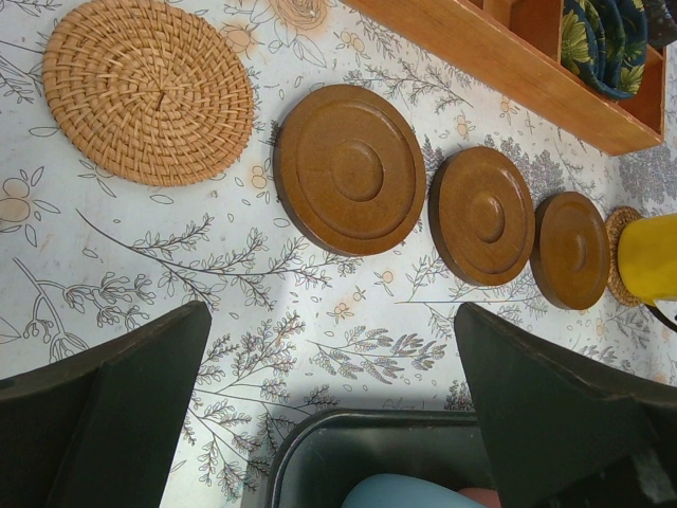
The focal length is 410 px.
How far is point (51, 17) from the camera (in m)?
0.191
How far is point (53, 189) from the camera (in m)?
0.187
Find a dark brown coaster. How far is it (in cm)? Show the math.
Location: (349, 158)
Edges: (349, 86), (349, 254)
Span in the image = 254 - 86 = 168 px
Actual span ≈ 10.7 cm
Depth = focal length * actual span / span in the image = 410 * 10.7 / 168 = 26.1 cm
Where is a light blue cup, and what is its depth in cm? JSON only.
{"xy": [382, 491], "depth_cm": 23.3}
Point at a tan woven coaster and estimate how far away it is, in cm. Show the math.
Location: (149, 90)
Edges: (46, 93), (251, 93)
Span in the image = 251 - 46 = 205 px
Actual span ≈ 9.7 cm
Depth = focal length * actual span / span in the image = 410 * 9.7 / 205 = 19.4 cm
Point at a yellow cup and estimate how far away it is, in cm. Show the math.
Location: (647, 246)
Edges: (647, 218), (647, 304)
Span in the image = 304 - 218 = 86 px
Actual span ≈ 8.5 cm
Depth = focal length * actual span / span in the image = 410 * 8.5 / 86 = 40.5 cm
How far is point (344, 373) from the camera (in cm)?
25.8
